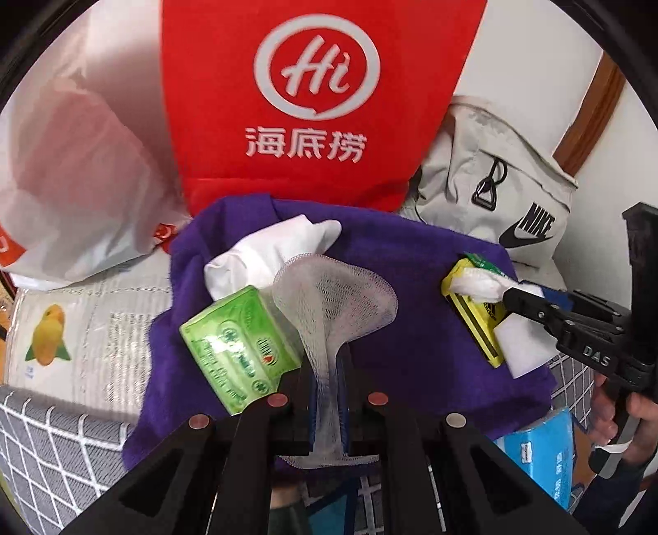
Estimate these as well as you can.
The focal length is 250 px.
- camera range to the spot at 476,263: 216 millimeters
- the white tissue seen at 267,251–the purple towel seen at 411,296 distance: 138 millimeters
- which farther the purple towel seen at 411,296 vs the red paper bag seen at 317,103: the purple towel
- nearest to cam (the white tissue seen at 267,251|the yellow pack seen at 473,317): the white tissue
